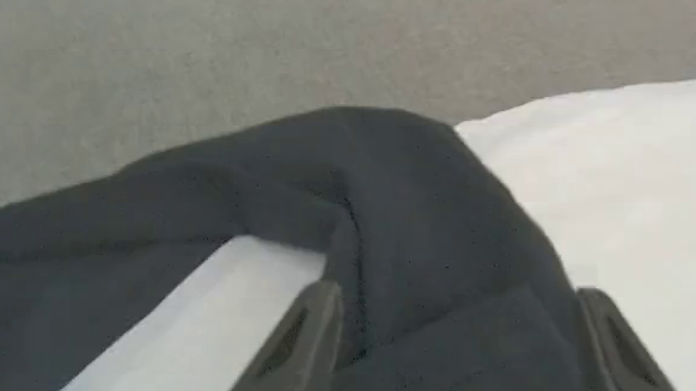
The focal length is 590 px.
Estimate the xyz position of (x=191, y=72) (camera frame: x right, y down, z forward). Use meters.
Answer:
(-0.060, -0.047, 0.243)

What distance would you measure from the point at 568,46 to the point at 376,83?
9.6 centimetres

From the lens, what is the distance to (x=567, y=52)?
0.261 metres

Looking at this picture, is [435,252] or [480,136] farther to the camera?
[480,136]

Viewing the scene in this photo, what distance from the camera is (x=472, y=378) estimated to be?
148mm

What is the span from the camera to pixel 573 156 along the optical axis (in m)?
0.214

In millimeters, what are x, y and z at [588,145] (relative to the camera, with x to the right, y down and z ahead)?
(92, -19, 216)

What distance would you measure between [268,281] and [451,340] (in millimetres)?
62

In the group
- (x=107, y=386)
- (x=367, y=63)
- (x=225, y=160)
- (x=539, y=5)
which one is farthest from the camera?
(x=539, y=5)

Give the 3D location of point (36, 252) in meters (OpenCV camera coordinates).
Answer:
(-0.095, 0.018, 0.192)

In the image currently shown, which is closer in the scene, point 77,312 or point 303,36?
point 77,312

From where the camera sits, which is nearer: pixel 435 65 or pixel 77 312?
pixel 77 312

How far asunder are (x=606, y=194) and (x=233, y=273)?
0.131 m

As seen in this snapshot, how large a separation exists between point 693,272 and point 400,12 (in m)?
0.174

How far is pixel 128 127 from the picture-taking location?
0.223m

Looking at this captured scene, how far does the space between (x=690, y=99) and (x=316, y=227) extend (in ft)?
0.554

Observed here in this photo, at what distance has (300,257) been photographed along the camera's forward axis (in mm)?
190

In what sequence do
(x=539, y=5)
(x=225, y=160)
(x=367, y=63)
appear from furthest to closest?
(x=539, y=5)
(x=367, y=63)
(x=225, y=160)

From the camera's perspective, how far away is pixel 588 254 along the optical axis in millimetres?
185

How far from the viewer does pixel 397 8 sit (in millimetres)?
282

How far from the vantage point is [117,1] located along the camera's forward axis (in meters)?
0.283

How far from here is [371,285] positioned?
0.168 m

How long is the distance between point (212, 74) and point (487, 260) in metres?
0.134
